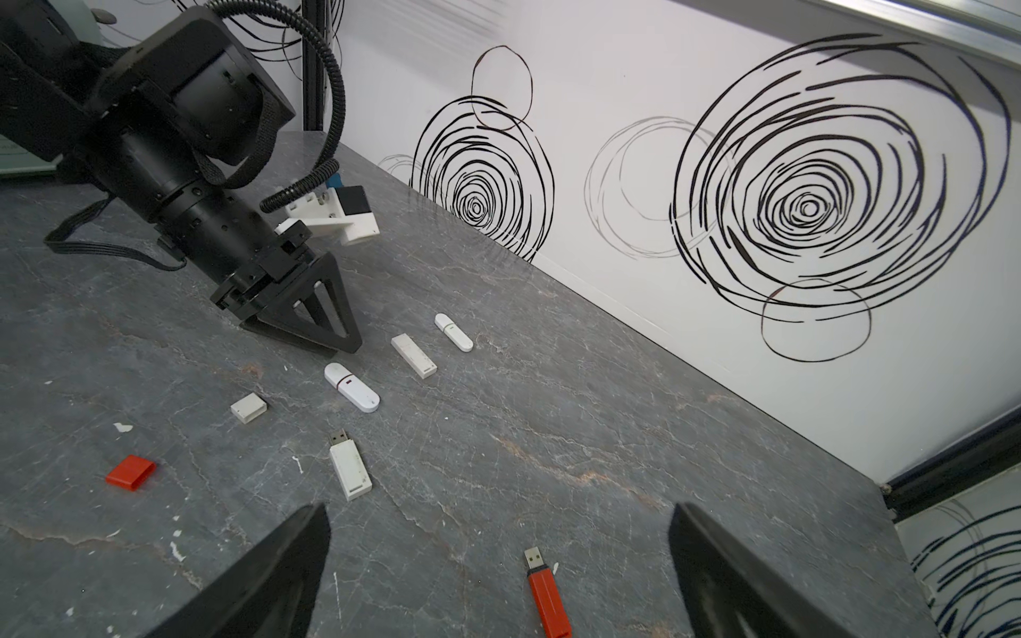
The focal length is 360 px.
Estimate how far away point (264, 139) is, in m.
0.249
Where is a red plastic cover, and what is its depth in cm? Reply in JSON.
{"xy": [131, 472], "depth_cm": 22.4}
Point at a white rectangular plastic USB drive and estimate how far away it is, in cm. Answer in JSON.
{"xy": [349, 466], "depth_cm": 26.9}
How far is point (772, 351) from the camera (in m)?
0.532
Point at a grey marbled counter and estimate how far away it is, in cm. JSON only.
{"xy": [552, 419], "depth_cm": 37.9}
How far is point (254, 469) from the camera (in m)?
0.254
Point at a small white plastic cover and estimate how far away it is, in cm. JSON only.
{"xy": [249, 408], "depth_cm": 27.7}
